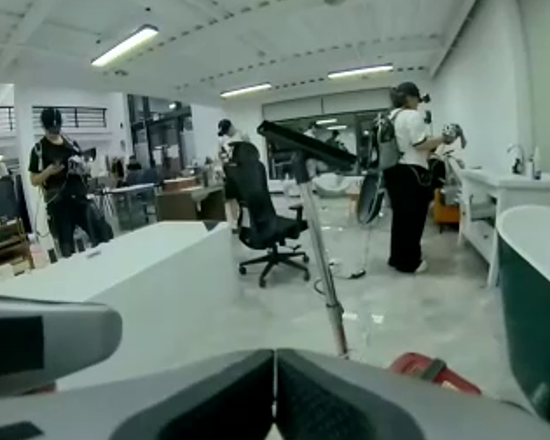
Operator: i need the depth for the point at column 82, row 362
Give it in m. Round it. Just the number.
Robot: 0.1
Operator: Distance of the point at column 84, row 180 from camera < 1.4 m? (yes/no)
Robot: No
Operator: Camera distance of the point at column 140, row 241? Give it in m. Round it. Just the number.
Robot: 1.6
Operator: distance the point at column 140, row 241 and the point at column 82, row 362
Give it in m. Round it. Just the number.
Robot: 1.8
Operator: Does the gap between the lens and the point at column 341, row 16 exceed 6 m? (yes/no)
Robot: No
